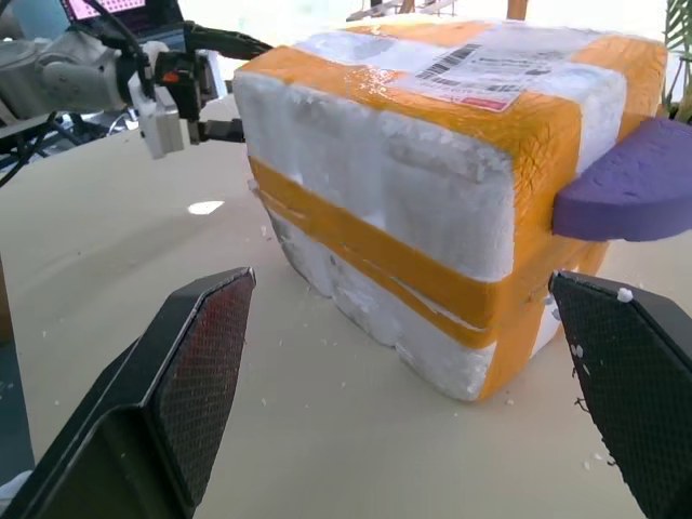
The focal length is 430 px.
The 3D distance between the surface at 23,95 and the surface at 316,228 comes to 336 mm.
The estimated depth of the surface at 457,102 from the camera is 184 mm.
From the lens, the surface at 288,158 is about 296 mm away.
Measured from the camera, the surface at 23,95 is 412 mm away.
The surface at 528,121 sits 163 mm from the camera.
The distance between the camera and the surface at 274,178 comes out to 332 mm.
Of the surface at 316,228 and the surface at 150,362, the more distant from the viewpoint is the surface at 316,228.
